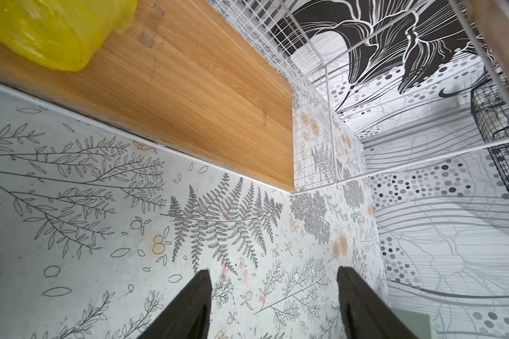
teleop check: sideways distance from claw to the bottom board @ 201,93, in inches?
Left: 2.9 inches.
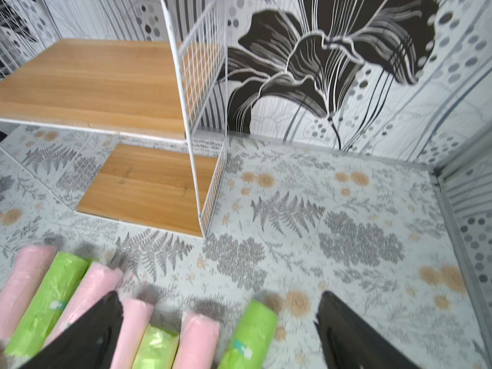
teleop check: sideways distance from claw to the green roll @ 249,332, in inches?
Right: 1.6 inches.
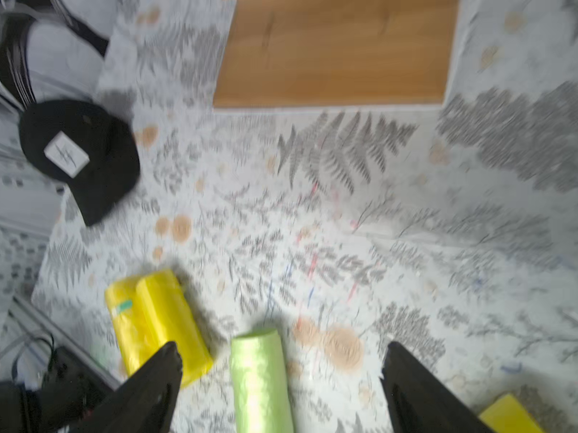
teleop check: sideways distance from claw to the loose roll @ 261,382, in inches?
Left: 0.8 inches.
